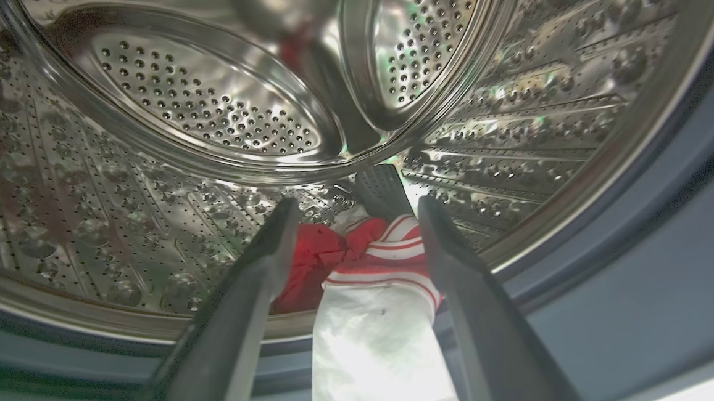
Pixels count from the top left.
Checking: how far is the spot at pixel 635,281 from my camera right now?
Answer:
About 5.7 inches.
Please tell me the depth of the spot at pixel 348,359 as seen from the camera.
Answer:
About 7.4 inches.
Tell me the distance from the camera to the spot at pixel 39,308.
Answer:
About 5.3 inches.
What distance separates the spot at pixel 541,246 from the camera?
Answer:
About 7.8 inches.
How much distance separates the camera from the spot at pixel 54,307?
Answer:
About 5.6 inches.
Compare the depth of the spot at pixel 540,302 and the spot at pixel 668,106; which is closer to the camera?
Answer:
The spot at pixel 668,106.
